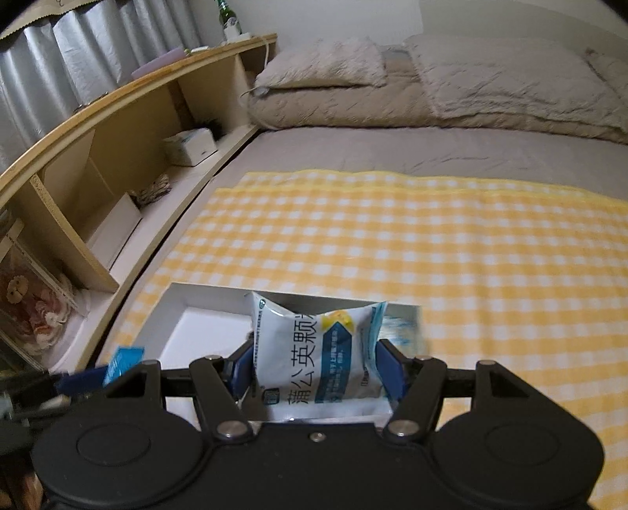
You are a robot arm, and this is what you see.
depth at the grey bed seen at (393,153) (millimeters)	599
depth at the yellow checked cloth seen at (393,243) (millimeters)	415
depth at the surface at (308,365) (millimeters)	117
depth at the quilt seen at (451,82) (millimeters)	599
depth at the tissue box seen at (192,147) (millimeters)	665
